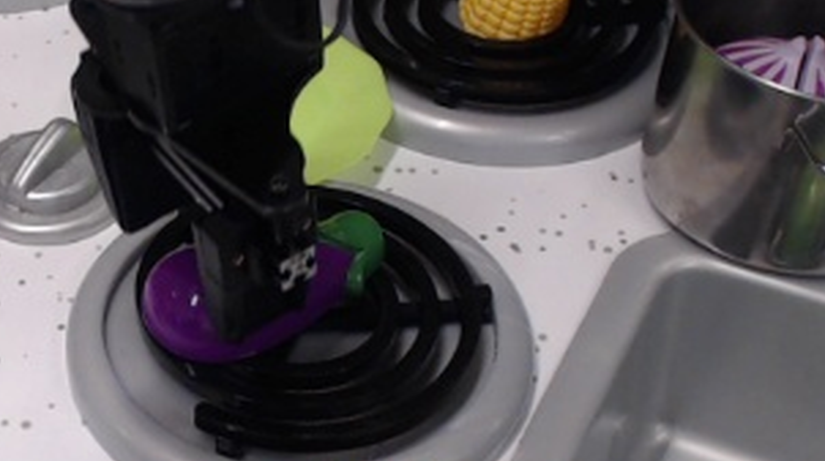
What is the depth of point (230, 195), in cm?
41.4
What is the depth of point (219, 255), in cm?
40.3
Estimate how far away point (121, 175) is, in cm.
46.2
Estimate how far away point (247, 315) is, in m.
0.417
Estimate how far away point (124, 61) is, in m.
0.407
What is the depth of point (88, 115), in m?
0.447
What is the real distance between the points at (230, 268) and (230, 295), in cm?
1.1
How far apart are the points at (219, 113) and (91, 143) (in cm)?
6.2
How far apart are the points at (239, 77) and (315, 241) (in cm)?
4.5
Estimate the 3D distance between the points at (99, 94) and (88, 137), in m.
0.017
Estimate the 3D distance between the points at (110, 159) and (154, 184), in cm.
2.0
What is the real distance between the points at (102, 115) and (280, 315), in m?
0.072
